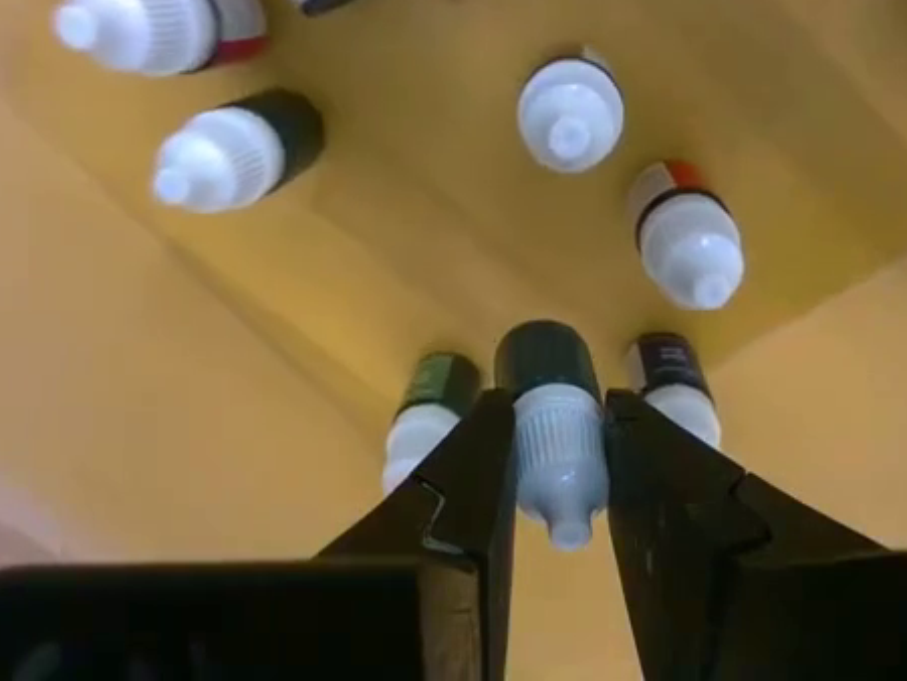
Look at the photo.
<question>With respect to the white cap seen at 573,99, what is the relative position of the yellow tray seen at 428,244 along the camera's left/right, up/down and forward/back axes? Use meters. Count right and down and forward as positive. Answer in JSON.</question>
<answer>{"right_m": -0.029, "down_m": 0.016, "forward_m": 0.058}</answer>
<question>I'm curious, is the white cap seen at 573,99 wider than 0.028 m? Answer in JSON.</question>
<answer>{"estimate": false}</answer>
